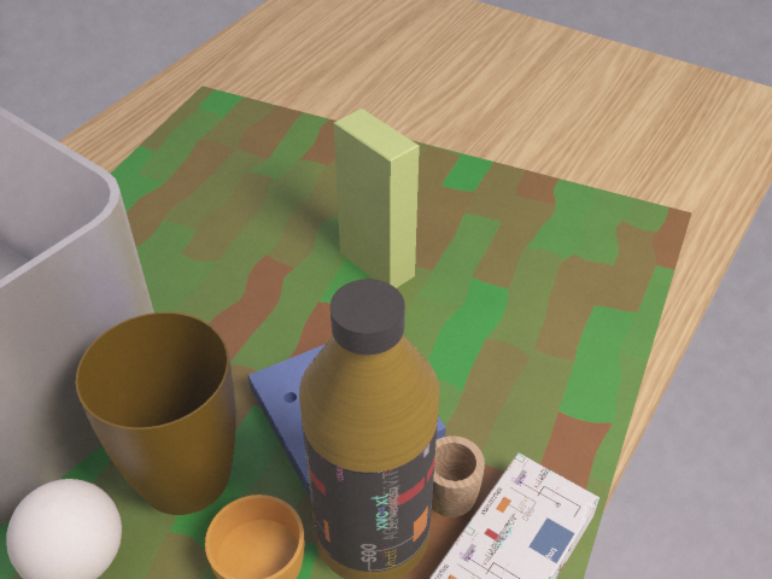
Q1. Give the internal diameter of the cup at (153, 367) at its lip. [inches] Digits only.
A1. 2.8

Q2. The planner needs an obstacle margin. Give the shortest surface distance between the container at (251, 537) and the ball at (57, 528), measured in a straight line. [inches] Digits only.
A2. 1.7

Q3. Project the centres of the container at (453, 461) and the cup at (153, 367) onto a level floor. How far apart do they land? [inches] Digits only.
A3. 6.0

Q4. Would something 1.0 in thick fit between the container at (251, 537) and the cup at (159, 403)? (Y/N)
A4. N

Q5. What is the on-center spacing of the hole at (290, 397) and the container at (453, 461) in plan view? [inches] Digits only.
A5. 4.4

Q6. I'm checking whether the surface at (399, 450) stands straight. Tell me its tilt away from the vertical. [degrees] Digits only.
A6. 0

